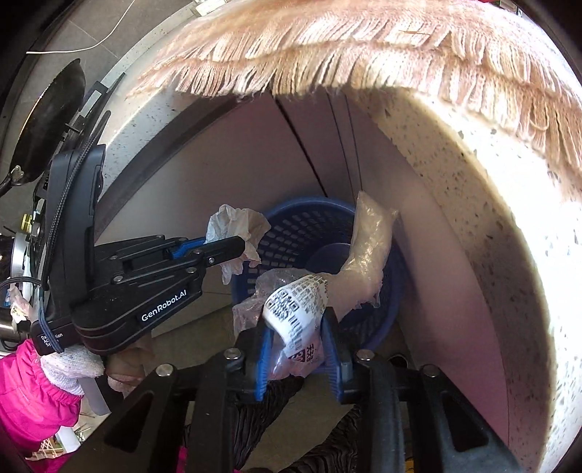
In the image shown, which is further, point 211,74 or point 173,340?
point 173,340

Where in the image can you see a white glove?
[69,364]

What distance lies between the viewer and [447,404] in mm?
47

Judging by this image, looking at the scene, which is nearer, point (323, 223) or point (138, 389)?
point (138, 389)

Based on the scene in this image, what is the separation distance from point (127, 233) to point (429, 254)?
0.36 metres

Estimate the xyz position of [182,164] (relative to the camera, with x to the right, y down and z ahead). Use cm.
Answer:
(-11.9, -9.5, 20.7)

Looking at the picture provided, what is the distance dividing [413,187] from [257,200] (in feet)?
0.78

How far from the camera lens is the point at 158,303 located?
4.06 inches

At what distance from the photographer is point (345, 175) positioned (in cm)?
34.9

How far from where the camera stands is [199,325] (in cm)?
98.1

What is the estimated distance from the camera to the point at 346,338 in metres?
0.09

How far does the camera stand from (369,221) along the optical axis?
0.16 m

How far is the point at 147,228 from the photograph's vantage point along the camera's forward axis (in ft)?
0.88

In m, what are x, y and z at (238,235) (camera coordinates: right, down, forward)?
(-0.042, -0.013, 0.170)

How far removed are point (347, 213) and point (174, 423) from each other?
28.7 centimetres

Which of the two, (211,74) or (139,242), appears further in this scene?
(139,242)

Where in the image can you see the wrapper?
[236,222]

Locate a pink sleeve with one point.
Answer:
[32, 400]

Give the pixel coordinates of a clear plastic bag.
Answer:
(367, 254)

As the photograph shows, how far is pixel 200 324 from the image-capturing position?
38.55 inches

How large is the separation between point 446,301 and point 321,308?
0.389ft

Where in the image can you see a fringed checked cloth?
[327, 43]

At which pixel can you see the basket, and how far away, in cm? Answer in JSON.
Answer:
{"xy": [301, 226], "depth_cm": 39.1}
